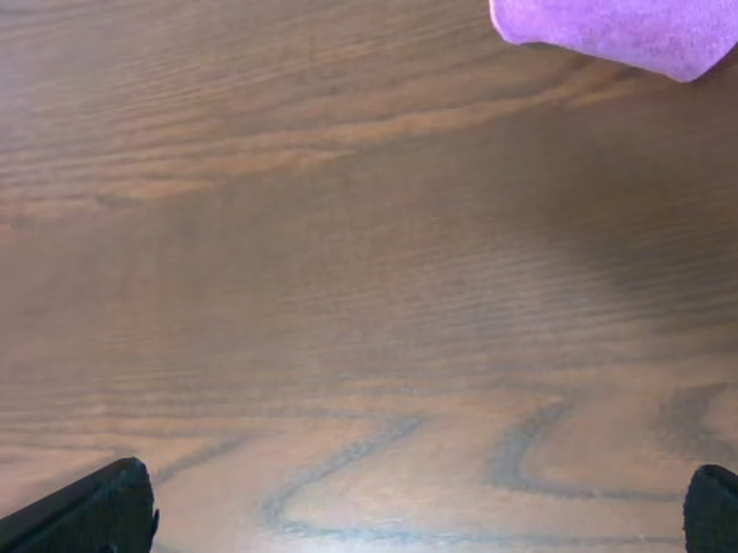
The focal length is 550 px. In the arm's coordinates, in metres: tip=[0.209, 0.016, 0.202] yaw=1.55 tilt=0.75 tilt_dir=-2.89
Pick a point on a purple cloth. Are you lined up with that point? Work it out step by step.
Purple cloth: pixel (667, 36)
Where the gripper would land if lowered straight down: (510, 477)
Gap right in the picture ≈ 0.095 m
Gap up in the picture ≈ 0.224 m
Picture right, in the arm's axes = (cos(yaw), sin(yaw)) = (cos(1.55), sin(1.55)) = (0.021, 1.000)
Picture up, in the arm's axes = (-sin(yaw), cos(yaw)) = (-1.000, 0.021)
Move = gap right × picture right + gap up × picture up = 0.095 × (0.021, 1.000) + 0.224 × (-1.000, 0.021) = (-0.222, 0.100) m
New position = tip + move = (0.209, 0.016) + (-0.222, 0.100) = (-0.013, 0.116) m
Distance to move = √((-0.222)² + 0.100²) = 0.243 m
Lined up (within 0.02 m)? 0.243 ≥ 0.02, so no
